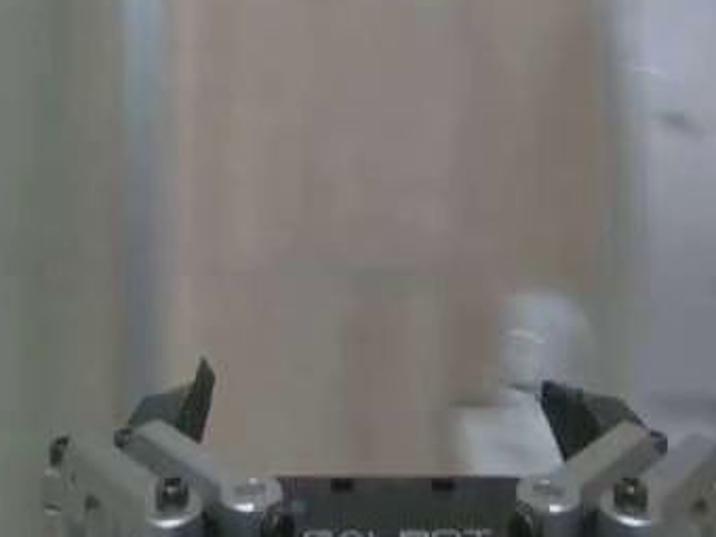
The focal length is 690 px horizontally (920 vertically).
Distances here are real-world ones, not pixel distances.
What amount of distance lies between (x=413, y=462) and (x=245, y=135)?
345mm

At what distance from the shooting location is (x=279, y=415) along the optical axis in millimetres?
802

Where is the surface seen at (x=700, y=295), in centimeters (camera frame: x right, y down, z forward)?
(23.1, 1.3, 46.5)

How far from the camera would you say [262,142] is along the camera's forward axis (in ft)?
2.602

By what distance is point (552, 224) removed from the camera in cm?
81.3

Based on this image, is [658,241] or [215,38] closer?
[658,241]

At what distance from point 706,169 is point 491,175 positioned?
0.361 meters

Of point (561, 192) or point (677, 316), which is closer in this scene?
point (677, 316)

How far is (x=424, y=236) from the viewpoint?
31.66 inches

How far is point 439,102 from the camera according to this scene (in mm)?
799

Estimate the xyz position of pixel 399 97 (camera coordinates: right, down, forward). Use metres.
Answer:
(0.048, -0.151, 0.797)

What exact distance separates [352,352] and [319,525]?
26.45 inches

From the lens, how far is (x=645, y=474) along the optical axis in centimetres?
14.5

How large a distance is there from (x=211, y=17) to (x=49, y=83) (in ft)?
0.613

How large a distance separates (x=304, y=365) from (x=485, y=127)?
297mm

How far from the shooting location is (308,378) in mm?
803

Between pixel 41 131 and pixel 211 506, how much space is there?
0.708 metres

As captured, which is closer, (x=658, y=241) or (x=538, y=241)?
(x=658, y=241)

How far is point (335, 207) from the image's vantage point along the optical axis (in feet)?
2.619

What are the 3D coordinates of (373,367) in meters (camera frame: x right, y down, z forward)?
(0.018, 0.085, 0.806)

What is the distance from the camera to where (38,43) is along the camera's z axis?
2.417 feet
